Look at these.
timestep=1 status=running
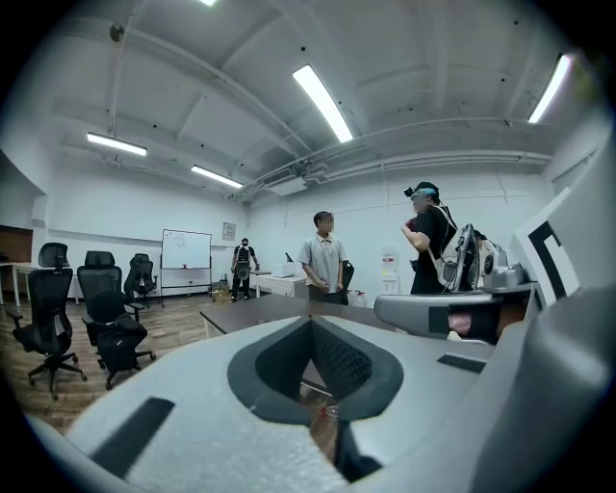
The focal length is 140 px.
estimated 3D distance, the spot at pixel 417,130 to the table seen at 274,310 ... 11.8 feet.
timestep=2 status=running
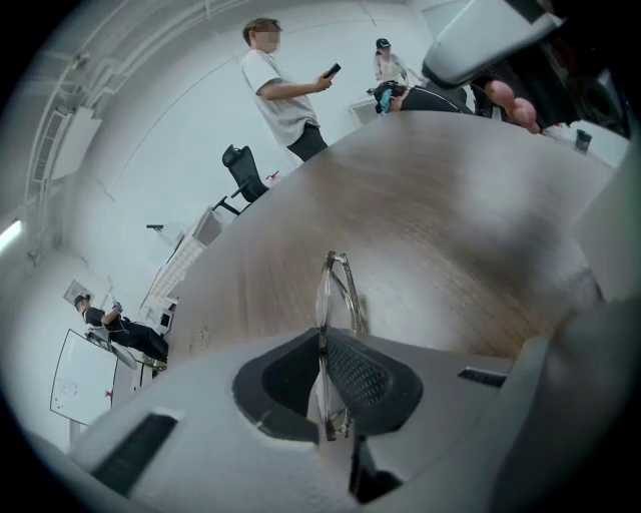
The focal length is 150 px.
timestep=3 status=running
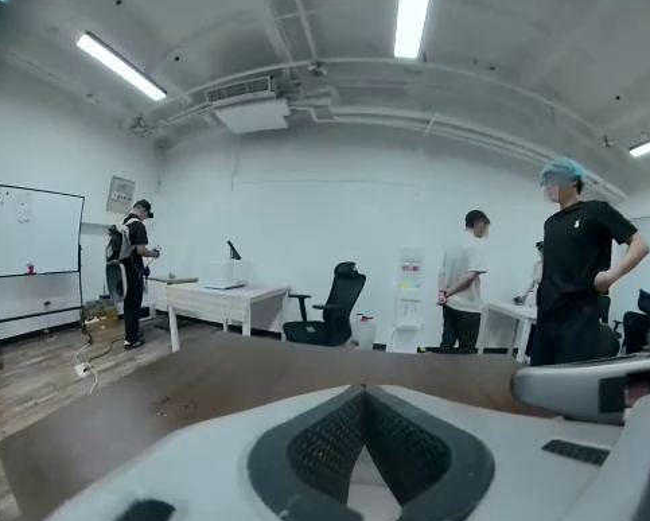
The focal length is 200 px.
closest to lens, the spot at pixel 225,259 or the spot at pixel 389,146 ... The spot at pixel 389,146.
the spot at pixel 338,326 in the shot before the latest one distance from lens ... 0.5 feet.
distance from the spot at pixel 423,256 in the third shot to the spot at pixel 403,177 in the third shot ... 3.5 feet.
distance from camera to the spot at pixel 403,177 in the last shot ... 7.9 feet.
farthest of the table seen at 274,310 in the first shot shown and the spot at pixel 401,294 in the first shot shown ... The spot at pixel 401,294 in the first shot shown.
